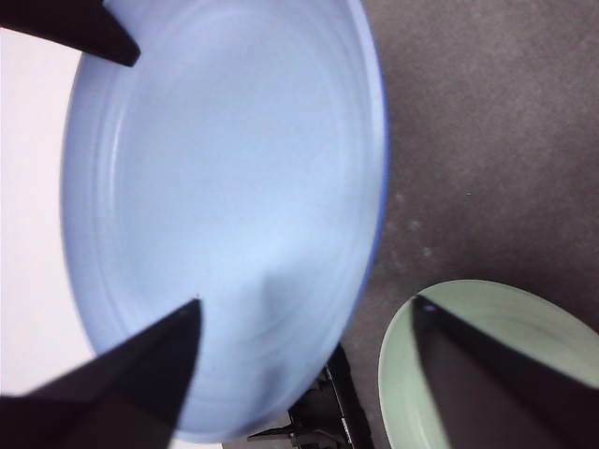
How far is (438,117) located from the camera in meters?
0.303

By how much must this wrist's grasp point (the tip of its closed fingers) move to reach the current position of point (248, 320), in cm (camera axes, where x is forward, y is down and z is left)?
(2.3, 0.8, 2.1)

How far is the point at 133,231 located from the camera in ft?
0.669

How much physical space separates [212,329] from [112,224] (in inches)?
3.34

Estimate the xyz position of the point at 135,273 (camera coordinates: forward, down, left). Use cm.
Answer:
(20.0, 2.3, 8.0)

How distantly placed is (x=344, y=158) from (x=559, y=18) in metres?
0.185

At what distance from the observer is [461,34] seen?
282mm

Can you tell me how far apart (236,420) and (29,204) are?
2.357ft

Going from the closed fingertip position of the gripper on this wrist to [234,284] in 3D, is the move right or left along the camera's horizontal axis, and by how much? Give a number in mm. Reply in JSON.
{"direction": "left", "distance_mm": 28}

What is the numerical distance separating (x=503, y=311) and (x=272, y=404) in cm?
20.1

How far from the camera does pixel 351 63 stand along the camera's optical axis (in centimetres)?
12.8

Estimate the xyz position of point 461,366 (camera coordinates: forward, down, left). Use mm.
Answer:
(99, 33, -36)

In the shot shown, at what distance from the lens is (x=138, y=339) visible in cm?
10.1

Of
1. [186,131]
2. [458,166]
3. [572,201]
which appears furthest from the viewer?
[458,166]

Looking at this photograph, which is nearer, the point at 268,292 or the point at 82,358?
the point at 268,292

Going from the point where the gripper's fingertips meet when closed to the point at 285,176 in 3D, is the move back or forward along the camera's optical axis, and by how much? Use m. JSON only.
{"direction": "forward", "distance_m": 0.021}

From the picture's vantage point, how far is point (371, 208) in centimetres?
11.1

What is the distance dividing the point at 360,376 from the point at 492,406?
1.113ft

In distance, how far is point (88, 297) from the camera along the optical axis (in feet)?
0.670

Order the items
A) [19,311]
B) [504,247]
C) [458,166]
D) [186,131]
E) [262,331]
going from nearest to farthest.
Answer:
1. [262,331]
2. [186,131]
3. [504,247]
4. [458,166]
5. [19,311]

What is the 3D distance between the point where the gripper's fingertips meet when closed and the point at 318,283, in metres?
0.010

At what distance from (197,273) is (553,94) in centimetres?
21.5

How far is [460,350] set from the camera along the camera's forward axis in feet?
0.322

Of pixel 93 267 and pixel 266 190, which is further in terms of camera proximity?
pixel 93 267

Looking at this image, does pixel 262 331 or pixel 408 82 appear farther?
pixel 408 82

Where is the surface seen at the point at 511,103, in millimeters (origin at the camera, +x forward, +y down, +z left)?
(259, -74, -124)

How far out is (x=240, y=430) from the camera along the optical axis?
12.9 cm
